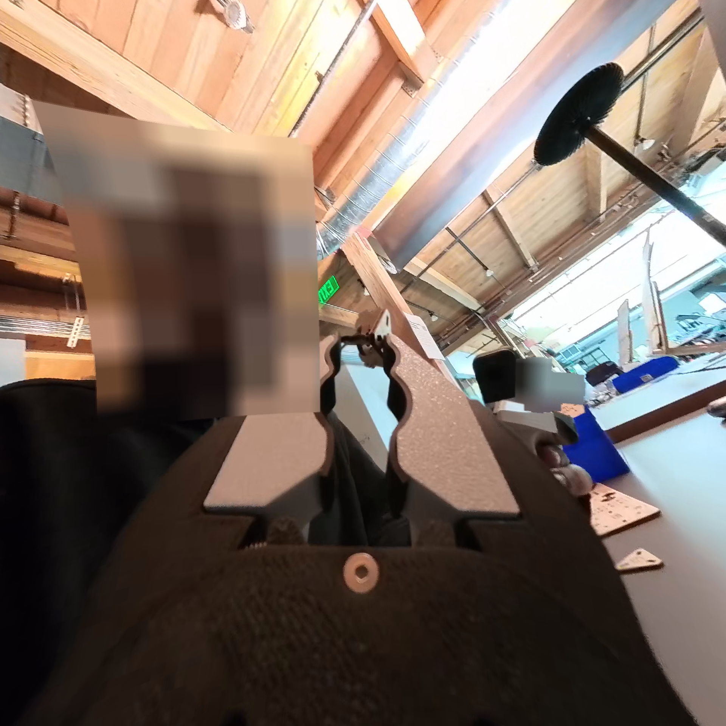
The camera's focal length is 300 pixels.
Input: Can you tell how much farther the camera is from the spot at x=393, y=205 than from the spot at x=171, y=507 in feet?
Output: about 8.5ft
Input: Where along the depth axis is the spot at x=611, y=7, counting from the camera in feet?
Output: about 6.3ft
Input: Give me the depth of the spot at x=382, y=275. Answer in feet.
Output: about 8.4ft
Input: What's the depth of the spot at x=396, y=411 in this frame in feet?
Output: about 0.3ft
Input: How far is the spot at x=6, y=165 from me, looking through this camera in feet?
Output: about 4.3ft
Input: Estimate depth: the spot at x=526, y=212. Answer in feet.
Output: about 15.3ft
